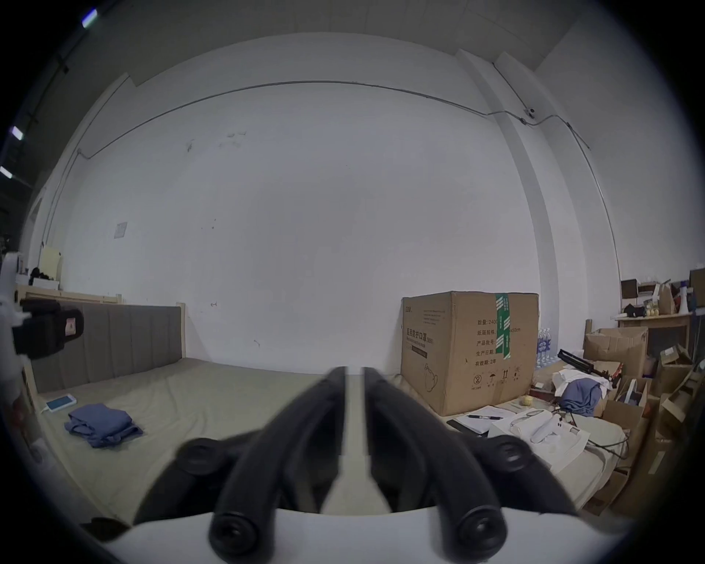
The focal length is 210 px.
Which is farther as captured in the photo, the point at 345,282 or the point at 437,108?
the point at 437,108

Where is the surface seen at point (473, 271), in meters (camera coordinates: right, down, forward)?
(0.917, -0.083, 1.410)

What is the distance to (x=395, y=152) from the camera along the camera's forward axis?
1470 mm

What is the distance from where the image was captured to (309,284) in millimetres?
1286

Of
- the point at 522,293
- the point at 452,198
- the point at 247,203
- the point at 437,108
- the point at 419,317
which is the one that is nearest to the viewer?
the point at 522,293

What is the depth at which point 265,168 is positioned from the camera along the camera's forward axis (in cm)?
135.0

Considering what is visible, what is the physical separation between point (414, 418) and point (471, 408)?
0.897 m

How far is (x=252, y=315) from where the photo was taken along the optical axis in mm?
1226

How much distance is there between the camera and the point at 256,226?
50.92 inches

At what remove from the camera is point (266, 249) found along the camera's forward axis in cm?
128.4

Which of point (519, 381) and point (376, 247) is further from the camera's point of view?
point (376, 247)

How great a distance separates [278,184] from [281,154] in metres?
0.296

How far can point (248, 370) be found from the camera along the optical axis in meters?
1.108

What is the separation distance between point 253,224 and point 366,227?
2.527 feet

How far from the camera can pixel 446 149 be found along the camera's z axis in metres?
1.543

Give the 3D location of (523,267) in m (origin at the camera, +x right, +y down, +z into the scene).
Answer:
(1.554, -0.140, 1.484)

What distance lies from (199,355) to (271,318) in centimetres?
63.6

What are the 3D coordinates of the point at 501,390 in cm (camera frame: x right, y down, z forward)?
(65.4, 47.4, 67.9)

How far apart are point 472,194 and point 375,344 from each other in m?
1.464

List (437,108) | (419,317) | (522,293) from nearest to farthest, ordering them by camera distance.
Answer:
(522,293) < (419,317) < (437,108)

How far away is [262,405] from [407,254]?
1.204m

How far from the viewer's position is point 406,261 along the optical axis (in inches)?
53.70

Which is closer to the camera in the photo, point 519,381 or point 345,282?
point 519,381
